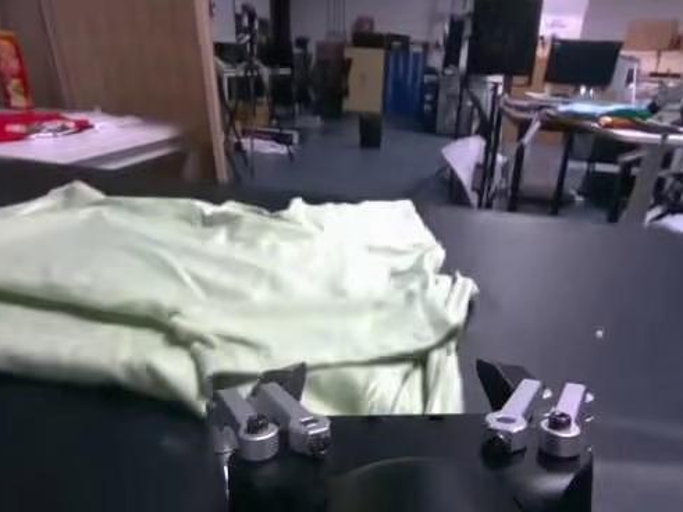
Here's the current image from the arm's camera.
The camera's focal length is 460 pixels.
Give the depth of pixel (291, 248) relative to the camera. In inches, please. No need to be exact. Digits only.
18
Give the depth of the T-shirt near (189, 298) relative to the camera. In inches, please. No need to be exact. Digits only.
14
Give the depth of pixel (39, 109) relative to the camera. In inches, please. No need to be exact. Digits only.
57
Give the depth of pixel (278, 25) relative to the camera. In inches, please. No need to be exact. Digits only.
271
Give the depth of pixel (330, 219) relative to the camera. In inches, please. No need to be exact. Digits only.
22
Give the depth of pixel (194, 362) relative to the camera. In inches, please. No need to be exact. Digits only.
11
